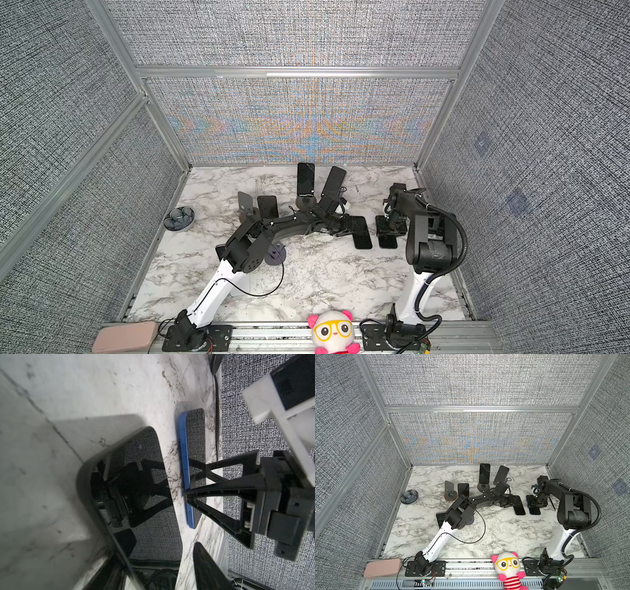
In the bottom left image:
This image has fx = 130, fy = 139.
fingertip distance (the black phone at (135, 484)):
4.8 centimeters
